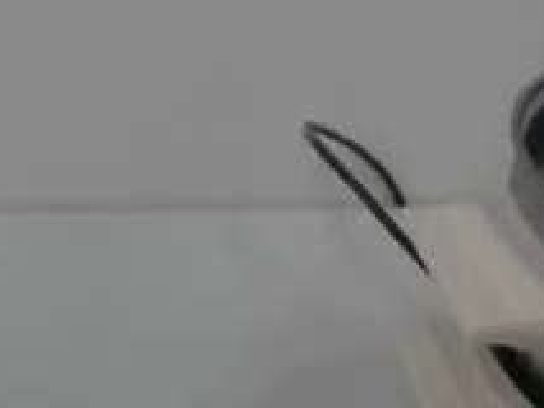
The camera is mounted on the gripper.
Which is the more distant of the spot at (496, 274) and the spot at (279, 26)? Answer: the spot at (279, 26)
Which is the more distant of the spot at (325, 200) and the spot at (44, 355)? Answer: the spot at (325, 200)
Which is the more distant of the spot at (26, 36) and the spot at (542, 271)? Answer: the spot at (26, 36)
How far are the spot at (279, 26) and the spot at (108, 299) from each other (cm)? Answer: 24.2 centimetres
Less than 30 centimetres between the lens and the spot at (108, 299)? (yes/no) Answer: no
